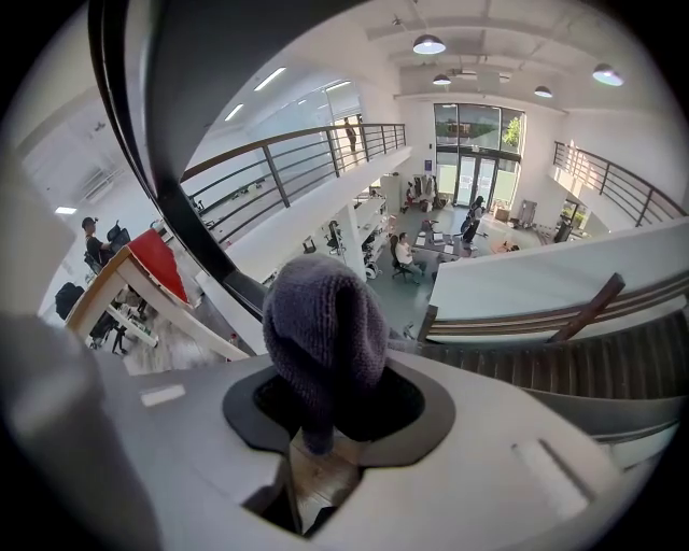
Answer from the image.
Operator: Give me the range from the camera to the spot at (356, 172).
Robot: 2.739 metres
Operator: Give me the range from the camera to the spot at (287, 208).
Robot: 1.938 metres
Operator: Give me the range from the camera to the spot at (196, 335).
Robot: 0.412 metres
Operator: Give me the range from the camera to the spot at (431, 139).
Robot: 4.461 metres
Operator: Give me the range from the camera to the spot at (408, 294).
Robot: 3.601 metres
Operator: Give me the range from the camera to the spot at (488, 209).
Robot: 5.075 metres
